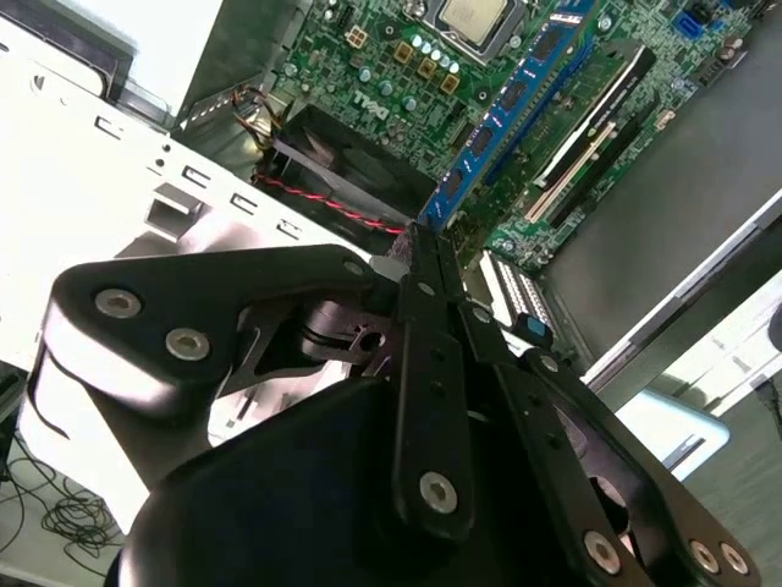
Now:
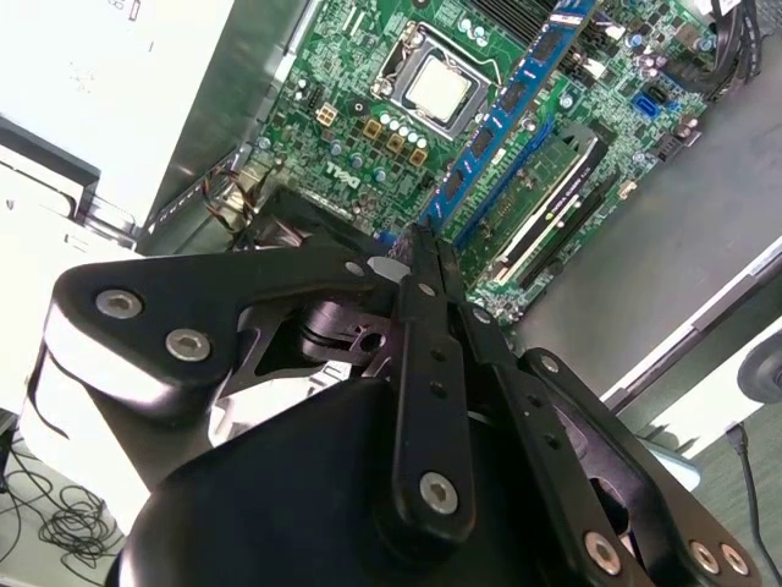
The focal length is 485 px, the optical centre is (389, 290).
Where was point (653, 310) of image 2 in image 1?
[701, 227]
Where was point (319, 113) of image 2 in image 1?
[349, 34]
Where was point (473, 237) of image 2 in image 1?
[506, 167]
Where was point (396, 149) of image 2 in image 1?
[427, 75]
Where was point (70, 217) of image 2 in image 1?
[102, 96]
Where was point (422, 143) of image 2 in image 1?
[454, 68]
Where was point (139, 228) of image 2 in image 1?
[173, 117]
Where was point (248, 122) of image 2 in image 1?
[273, 49]
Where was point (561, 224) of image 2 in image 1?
[596, 156]
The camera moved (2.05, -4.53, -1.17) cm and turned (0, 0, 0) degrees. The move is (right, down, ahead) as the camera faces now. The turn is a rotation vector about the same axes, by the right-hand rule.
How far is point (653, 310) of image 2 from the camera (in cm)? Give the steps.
Match in image 1: (701, 227)
Lens distortion: small
Without the rotation = (701, 227) rotated by (0, 0, 0) degrees = (701, 227)
Shift in y = 227 - 310 = -83 px
Pixels from centre = 227 - 290 = -63 px
Depth = (focal length * move down - pixels from centre * move ahead) / shift = (485 * (-4.53) - (-63) * (-1.17)) / (-83) = (-2197.05 - 73.71) / (-83) = -2270.76 / (-83) = 27.4 cm
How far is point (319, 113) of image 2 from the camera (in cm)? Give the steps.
Match in image 1: (349, 34)
Lens distortion: small
Without the rotation = (349, 34) rotated by (0, 0, 0) degrees = (349, 34)
Shift in y = 34 - 113 = -79 px
Pixels from centre = 34 - 290 = -256 px
Depth = (focal length * move down - pixels from centre * move ahead) / shift = (485 * (-4.53) - (-256) * (-1.17)) / (-79) = (-2197.05 - 299.52) / (-79) = -2496.57 / (-79) = 31.6 cm
